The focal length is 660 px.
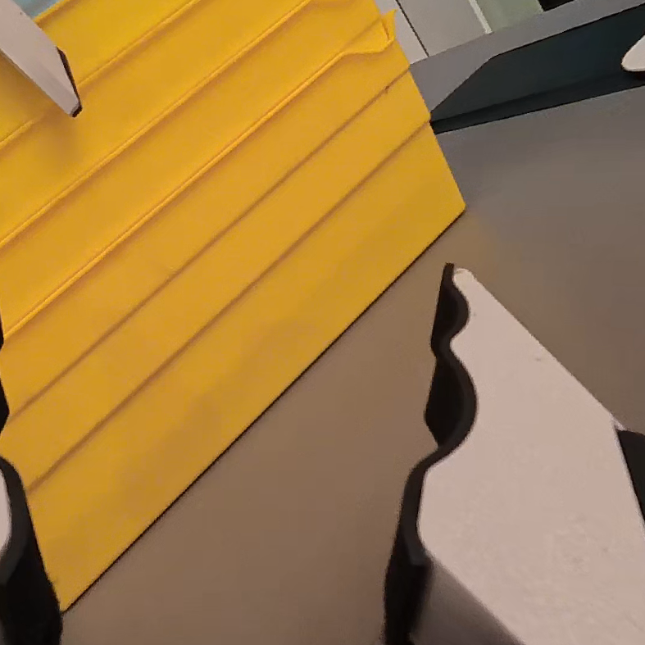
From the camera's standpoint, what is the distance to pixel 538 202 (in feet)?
1.022

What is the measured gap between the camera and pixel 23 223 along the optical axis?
0.219 metres

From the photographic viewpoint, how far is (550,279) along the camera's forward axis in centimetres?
25.9

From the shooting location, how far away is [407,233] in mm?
325

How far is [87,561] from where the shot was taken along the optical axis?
0.254 meters

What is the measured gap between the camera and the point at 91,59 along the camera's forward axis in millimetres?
228

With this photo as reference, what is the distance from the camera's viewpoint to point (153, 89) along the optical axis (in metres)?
0.243
